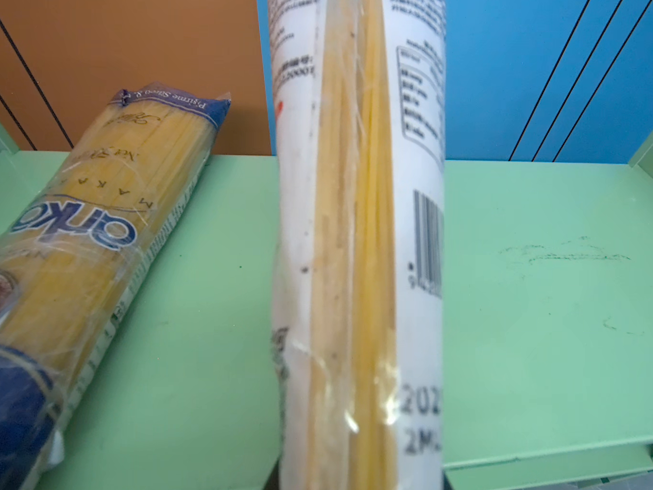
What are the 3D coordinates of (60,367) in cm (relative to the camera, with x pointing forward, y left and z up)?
(12.3, 9.3, -4.0)

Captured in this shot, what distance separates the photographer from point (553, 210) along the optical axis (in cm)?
22.1

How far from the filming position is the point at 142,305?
0.17m

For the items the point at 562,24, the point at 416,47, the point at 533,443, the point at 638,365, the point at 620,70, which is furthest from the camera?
the point at 620,70

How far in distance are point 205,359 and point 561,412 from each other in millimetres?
161

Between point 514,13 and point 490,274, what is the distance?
274 millimetres

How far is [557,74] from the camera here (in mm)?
348

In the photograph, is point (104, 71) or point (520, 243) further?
point (104, 71)

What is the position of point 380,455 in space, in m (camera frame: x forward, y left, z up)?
(0.050, -0.009, -0.031)

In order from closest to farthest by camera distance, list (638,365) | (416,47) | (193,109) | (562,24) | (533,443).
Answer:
(416,47)
(533,443)
(638,365)
(193,109)
(562,24)

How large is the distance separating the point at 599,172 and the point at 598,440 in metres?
0.22

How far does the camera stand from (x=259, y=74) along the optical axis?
0.33m

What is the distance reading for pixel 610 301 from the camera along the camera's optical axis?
0.568ft

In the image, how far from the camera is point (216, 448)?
0.13 meters

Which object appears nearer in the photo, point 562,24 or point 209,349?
point 209,349

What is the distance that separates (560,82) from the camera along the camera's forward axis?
1.162 feet

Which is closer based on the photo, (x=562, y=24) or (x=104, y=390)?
(x=104, y=390)

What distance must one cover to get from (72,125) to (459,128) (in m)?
0.42

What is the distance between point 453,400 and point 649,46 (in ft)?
1.49

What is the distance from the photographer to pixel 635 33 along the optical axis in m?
0.32

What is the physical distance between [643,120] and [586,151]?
0.236ft

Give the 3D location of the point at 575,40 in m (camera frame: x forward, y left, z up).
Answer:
(0.322, -0.268, 0.206)

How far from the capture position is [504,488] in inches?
9.58
